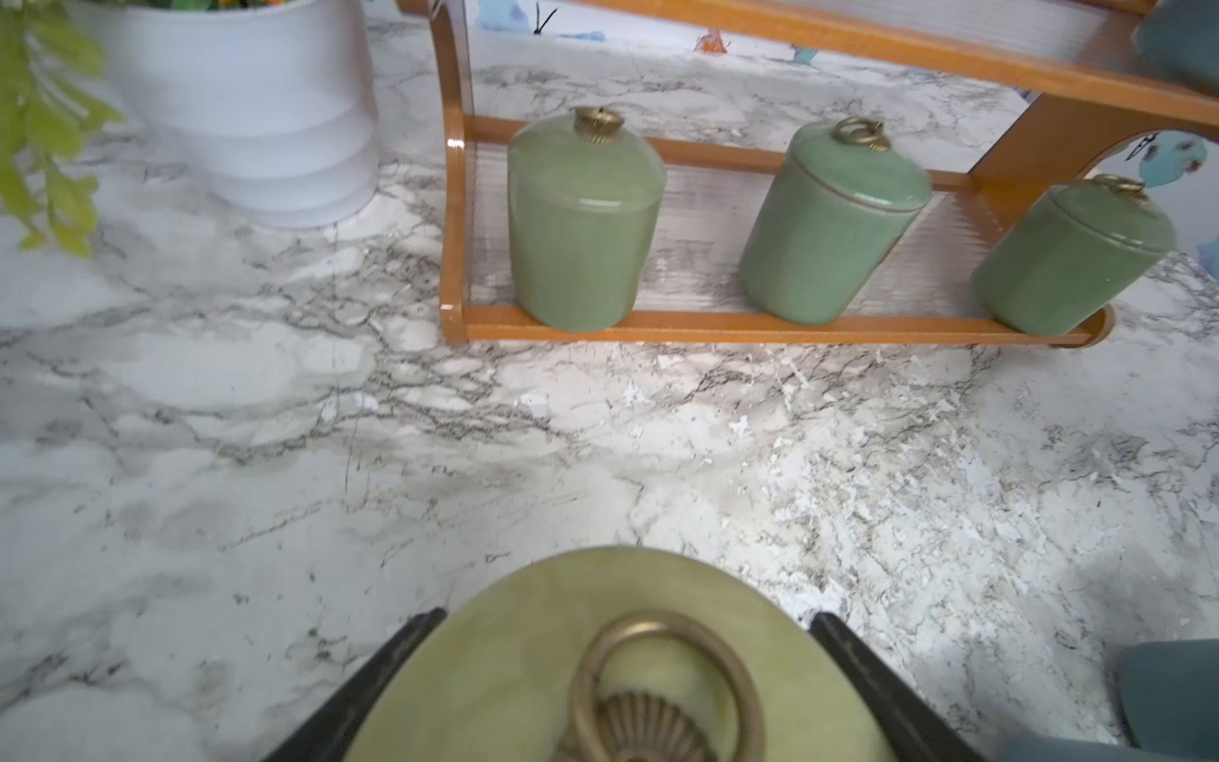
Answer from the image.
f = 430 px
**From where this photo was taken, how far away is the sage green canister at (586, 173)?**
around 18.2 cm

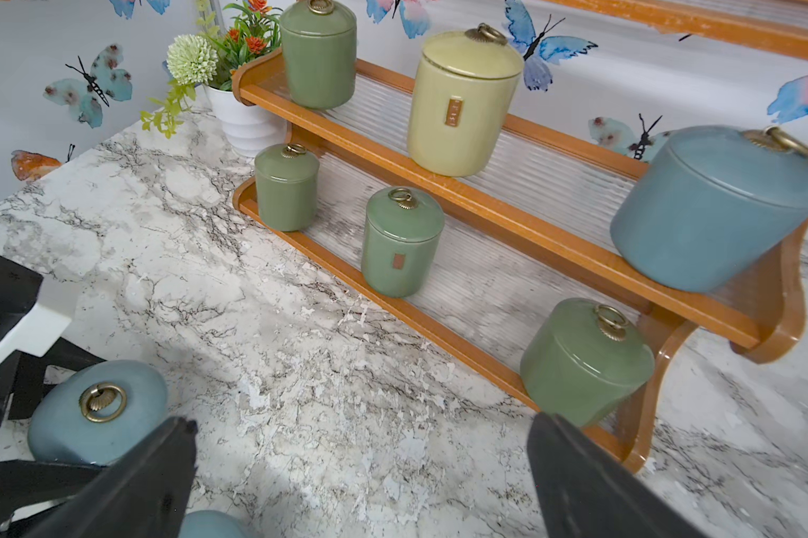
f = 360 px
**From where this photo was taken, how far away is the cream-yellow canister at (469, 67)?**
around 25.4 cm

